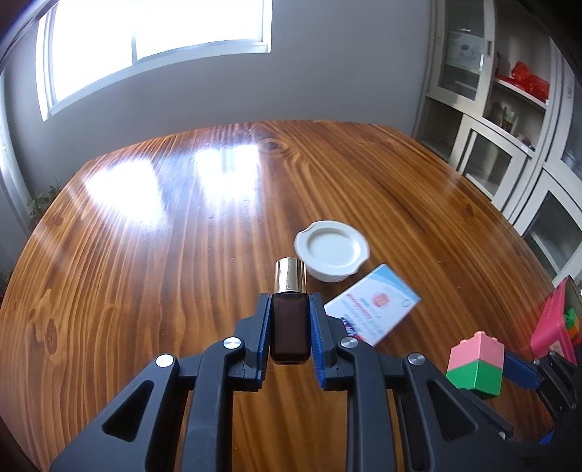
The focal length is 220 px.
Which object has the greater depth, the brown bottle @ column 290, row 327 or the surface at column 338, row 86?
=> The surface at column 338, row 86
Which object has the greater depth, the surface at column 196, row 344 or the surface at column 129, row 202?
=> The surface at column 129, row 202
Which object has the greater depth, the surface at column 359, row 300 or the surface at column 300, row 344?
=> The surface at column 359, row 300
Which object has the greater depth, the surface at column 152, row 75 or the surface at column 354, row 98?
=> The surface at column 354, row 98
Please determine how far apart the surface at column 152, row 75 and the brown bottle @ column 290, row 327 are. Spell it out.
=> Forty-seven inches
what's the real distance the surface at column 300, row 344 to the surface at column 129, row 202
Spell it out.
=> Thirteen inches
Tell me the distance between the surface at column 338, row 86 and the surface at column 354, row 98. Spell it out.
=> Five inches
